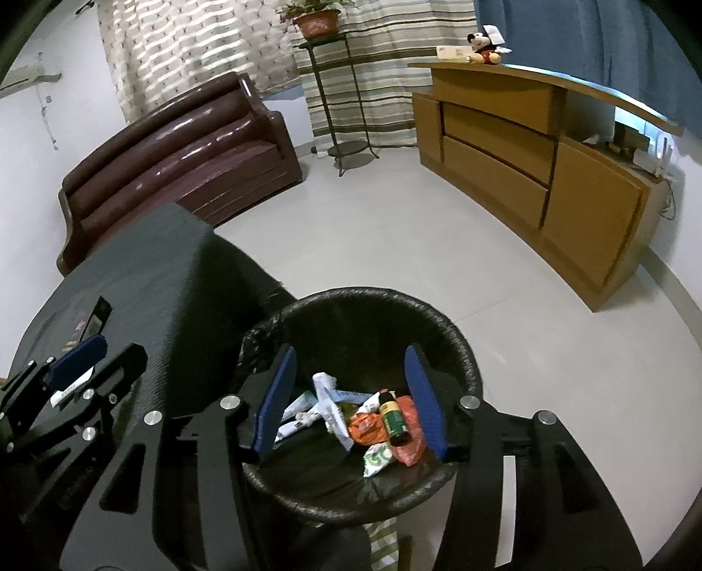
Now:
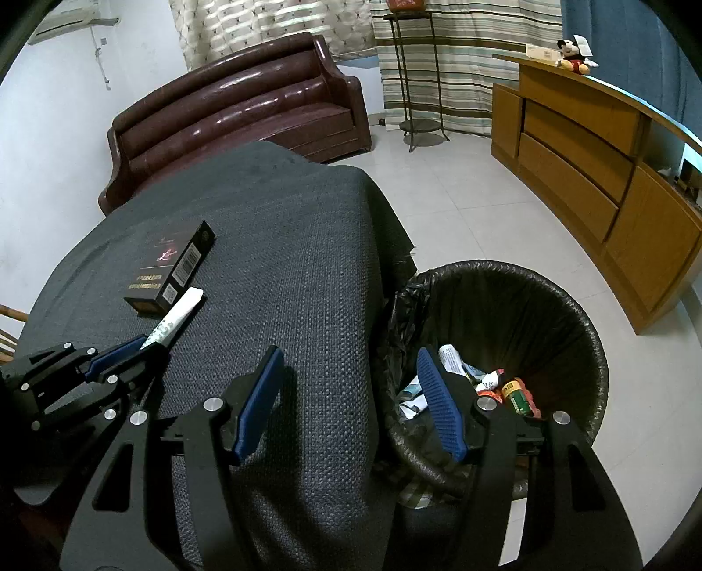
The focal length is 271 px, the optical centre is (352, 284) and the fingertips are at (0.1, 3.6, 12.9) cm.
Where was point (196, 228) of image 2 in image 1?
[95, 303]
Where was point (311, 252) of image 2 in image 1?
[142, 321]
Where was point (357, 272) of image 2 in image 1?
[167, 334]
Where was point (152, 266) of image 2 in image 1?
[72, 334]
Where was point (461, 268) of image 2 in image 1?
[312, 301]
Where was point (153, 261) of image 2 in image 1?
[74, 330]
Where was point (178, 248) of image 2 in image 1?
[85, 320]
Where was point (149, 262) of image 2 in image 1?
[72, 331]
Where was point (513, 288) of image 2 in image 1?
[371, 310]
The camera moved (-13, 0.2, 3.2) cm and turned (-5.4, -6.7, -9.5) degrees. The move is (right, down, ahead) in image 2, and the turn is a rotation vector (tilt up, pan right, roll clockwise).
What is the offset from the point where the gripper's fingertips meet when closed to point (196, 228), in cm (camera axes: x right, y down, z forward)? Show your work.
Match in image 1: (95, 303)
Lens distortion: too large to triangulate
Depth by eye ≈ 19.9 cm
Right of the camera ≈ -13.2 cm
Down from the camera ≈ -4.8 cm
Offset = (right, down, depth) - fingertips = (-13.2, -4.8, 19.9) - (0.1, 3.6, 12.9) = (-13.3, -8.4, 7.0) cm
Would closing now pinch that exact spot? no
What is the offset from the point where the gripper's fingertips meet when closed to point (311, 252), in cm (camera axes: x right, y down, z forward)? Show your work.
Match in image 1: (142, 321)
Lens distortion: too large to triangulate
Depth by eye ≈ 18.1 cm
Right of the camera = (x - centre x) * depth / focal length = (311 - 352) * 18.1 / 271 = -2.7 cm
Down from the camera = (y - centre y) * depth / focal length = (252 - 284) * 18.1 / 271 = -2.1 cm
Offset = (right, down, depth) - fingertips = (-2.7, -2.1, 18.1) - (0.1, 3.6, 12.9) = (-2.8, -5.7, 5.2) cm
Would closing now pinch that exact spot? no
